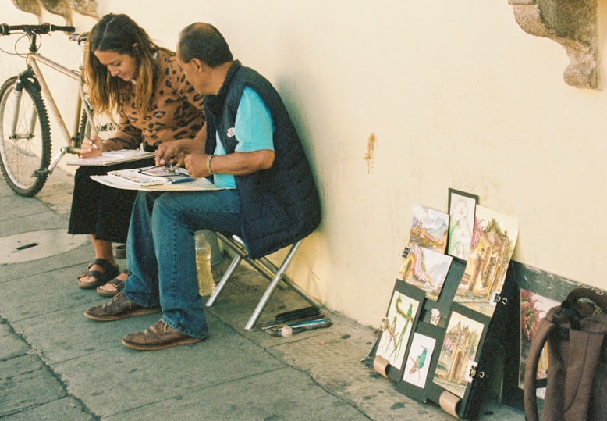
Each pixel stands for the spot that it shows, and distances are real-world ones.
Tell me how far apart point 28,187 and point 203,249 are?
2.52 metres

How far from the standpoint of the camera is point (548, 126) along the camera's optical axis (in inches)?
120

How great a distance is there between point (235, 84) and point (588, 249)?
5.71 ft

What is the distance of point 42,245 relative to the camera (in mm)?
5937

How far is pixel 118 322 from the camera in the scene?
4.61 metres

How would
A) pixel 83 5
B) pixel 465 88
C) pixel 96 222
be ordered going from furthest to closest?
pixel 83 5 > pixel 96 222 > pixel 465 88

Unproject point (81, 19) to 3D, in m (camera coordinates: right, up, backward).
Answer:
(-1.68, 1.45, -7.12)

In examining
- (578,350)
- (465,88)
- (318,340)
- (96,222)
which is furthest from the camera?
(96,222)

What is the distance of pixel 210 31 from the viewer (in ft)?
13.5

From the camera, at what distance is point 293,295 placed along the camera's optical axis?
4.74 meters

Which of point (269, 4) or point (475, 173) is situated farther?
point (269, 4)

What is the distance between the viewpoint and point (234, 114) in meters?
4.09

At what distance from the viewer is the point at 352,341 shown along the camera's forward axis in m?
4.15

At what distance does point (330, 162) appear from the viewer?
13.9 feet

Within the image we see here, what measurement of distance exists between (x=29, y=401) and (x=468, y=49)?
7.36ft

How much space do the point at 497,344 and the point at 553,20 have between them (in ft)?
4.00

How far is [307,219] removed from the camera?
4250 millimetres

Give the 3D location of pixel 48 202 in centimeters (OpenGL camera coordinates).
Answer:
(-189, 6, -695)

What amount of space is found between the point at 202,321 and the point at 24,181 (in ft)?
11.6

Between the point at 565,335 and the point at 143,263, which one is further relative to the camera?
the point at 143,263

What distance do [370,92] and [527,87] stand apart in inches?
36.0

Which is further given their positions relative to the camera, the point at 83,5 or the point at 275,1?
the point at 83,5

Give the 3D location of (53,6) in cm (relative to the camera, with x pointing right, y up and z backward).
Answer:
(-191, 156, -719)
